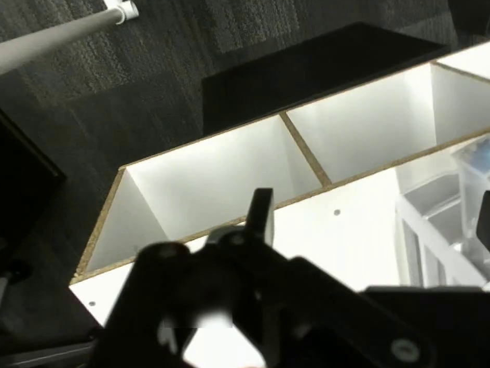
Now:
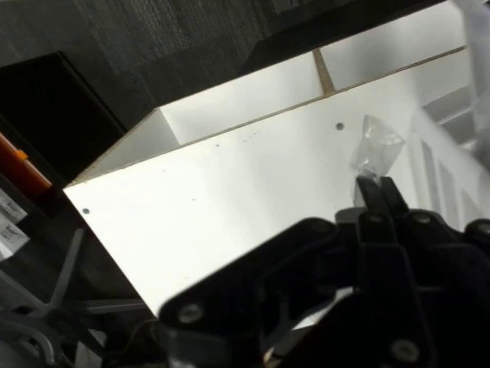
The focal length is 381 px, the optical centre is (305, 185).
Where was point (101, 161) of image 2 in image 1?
[95, 247]
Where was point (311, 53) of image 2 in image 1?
[278, 116]
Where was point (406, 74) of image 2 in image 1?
[391, 169]
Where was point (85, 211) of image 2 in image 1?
[91, 304]
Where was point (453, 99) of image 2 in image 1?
[430, 192]
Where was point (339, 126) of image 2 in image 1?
[336, 212]
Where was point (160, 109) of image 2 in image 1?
[127, 170]
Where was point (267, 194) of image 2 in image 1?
hidden
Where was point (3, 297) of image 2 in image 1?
out of view
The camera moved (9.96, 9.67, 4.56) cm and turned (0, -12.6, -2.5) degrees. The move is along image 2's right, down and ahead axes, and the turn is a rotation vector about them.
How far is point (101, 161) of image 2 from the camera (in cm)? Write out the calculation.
Match in image 1: (95, 247)
Lens distortion: small
Corrected for the turn = (95, 247) rotated by (0, 12.6, 2.5) degrees = (192, 235)
Shift in x = 192 - 101 = 91 px
Pixels from centre = 192 - 305 = -113 px
Depth = (focal length * move right - pixels from centre * move ahead) / shift = (381 * 9.96 - (-113) * 4.56) / 91 = (3794.76 - (-515.28)) / 91 = 4310.04 / 91 = 47.4 cm
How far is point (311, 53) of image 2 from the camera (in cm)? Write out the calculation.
Match in image 1: (278, 116)
Lens distortion: small
Corrected for the turn = (278, 116) rotated by (0, 12.6, 2.5) degrees = (365, 116)
Shift in y = 116 - 53 = 63 px
Pixels from centre = 116 - 185 = -69 px
Depth = (focal length * move down - pixels from centre * move ahead) / shift = (381 * 9.67 - (-69) * 4.56) / 63 = (3684.27 - (-314.64)) / 63 = 3998.91 / 63 = 63.5 cm
